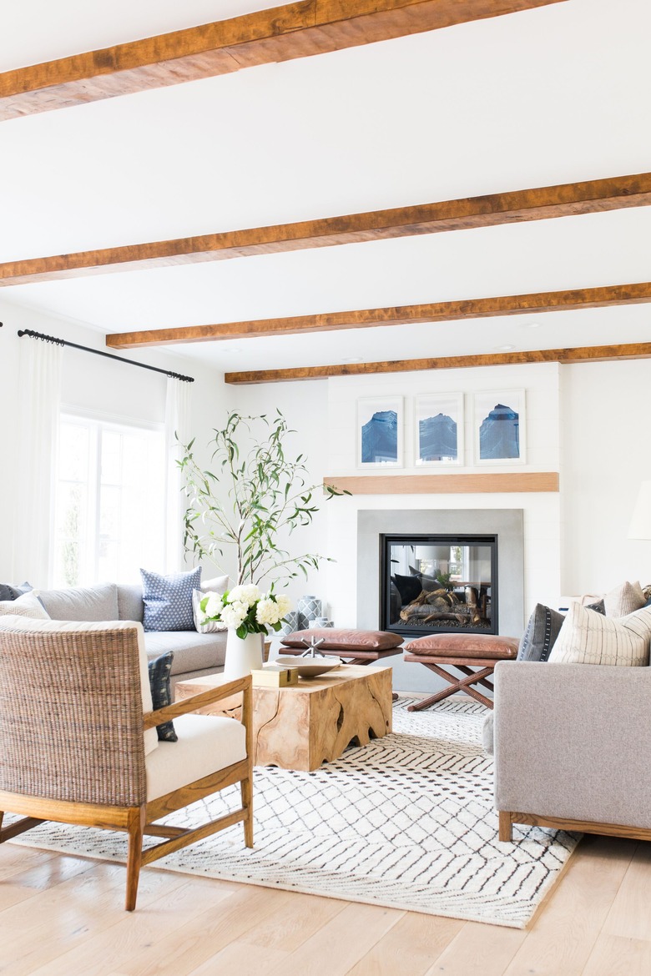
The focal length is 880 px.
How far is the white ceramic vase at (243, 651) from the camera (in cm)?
437.9
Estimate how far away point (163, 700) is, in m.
2.885
